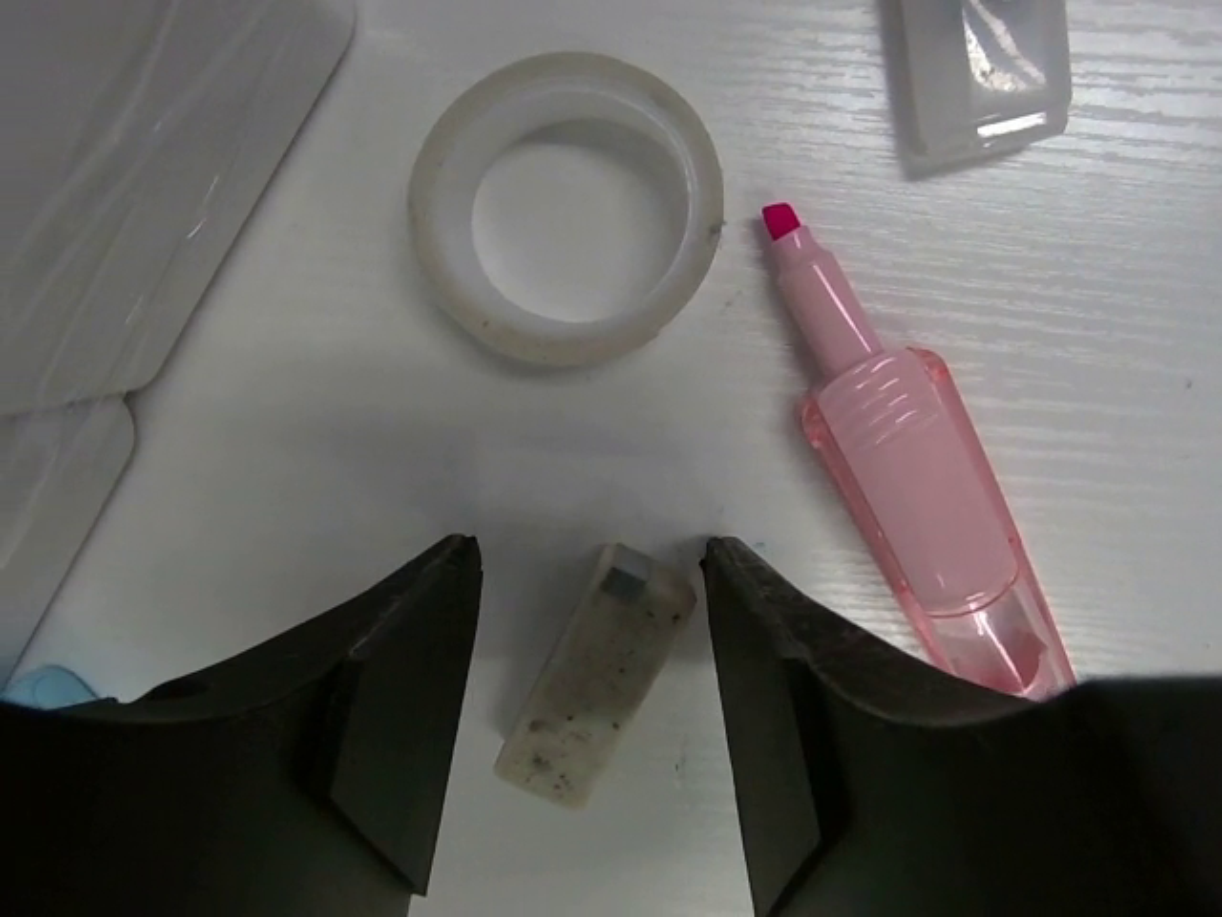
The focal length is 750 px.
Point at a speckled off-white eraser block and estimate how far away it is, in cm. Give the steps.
Pixel: (604, 663)
Edges: (538, 796), (656, 563)
Span in pixels = √((656 − 538)² + (796 − 563)²) = 261 px
Actual span ≈ 5.6 cm
Distance from the camera = focal length × actual span ÷ span in pixels = 750 × 5.6 ÷ 261 = 16.1 cm
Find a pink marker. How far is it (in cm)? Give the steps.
Pixel: (888, 425)
Edges: (836, 483), (970, 423)
Span in pixels = √((970 − 836)² + (483 − 423)²) = 147 px
Actual span ≈ 2.5 cm
Distance from the camera = focal length × actual span ÷ span in pixels = 750 × 2.5 ÷ 147 = 12.8 cm
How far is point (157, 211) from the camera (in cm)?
11.6
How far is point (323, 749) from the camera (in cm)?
7.6
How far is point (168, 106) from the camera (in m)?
0.104
